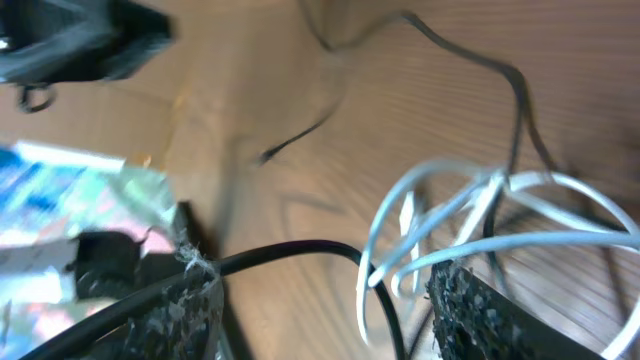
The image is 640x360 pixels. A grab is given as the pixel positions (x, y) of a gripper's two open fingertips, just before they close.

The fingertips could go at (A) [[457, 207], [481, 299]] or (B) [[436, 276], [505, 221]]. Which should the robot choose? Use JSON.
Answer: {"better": "A", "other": "slips"}

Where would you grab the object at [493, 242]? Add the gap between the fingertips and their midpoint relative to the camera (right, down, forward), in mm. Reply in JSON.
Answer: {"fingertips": [[455, 232], [463, 273]], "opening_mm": 22, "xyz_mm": [77, 40, 176]}

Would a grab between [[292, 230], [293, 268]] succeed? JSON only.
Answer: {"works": true}

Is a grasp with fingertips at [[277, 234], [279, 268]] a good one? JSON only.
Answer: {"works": true}

